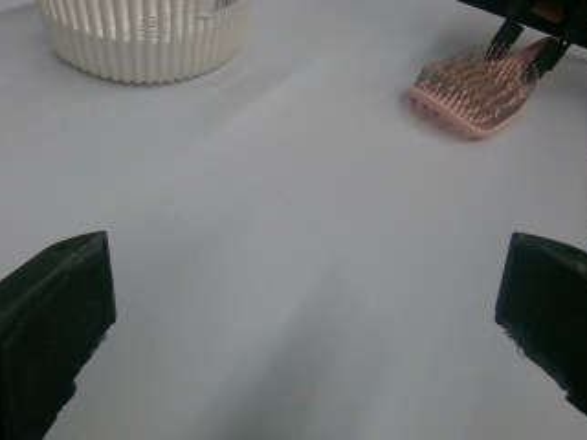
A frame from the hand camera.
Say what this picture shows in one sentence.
A pink hairbrush and a ribbed off-white basket are on a pale surface, seen between two dark gripper fingers.
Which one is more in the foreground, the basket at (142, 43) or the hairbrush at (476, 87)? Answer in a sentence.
Looking at the basket at (142, 43) and the hairbrush at (476, 87), what sits nearer the lens is the basket.
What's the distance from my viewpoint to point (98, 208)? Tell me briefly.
The camera depth at point (98, 208) is 19.2 cm.
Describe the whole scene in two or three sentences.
A plain, pale grey-white surface fills most of the view, with a ribbed off-white basket partly visible at the top left. At the top right is a pink brush with many bristles, next to a black object that is partly out of view. Two dark gripper fingers reach in from the lower left and lower right, with nothing between them.
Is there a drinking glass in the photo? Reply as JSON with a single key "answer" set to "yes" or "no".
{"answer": "no"}
